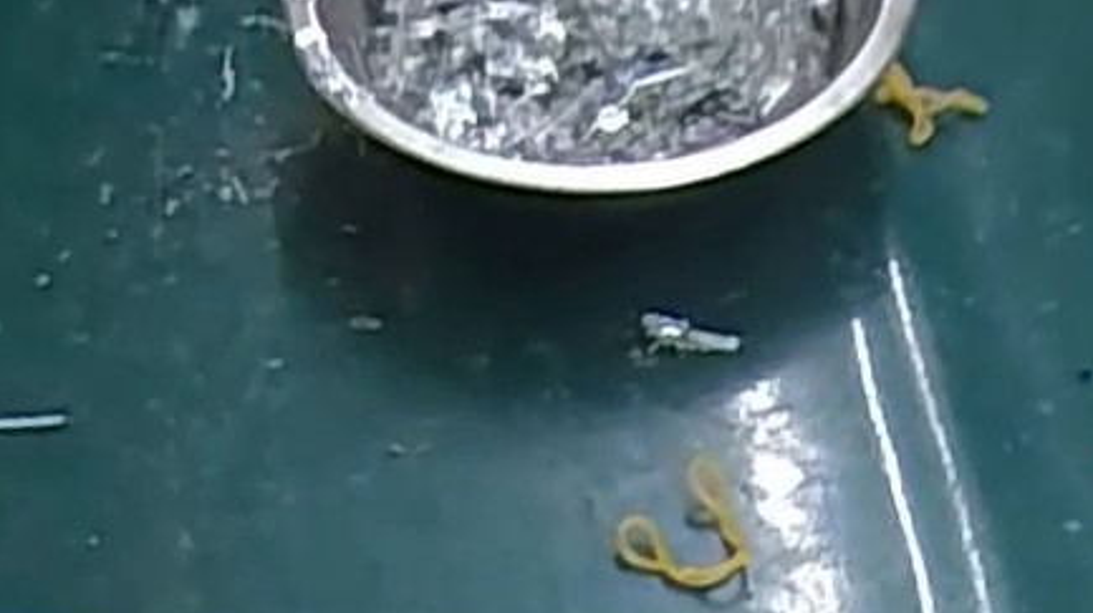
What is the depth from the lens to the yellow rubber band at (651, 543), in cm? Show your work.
Edge pixels: (617, 562), (723, 472)
Actual size parallel to the image plane ≈ 2.6 cm
Apparent size = √((723 - 617)² + (562 - 472)²) = 139 px
Focal length ≈ 1560 px
Depth = focal length × actual size / apparent size = 1560 × 2.6 / 139 = 29.2 cm
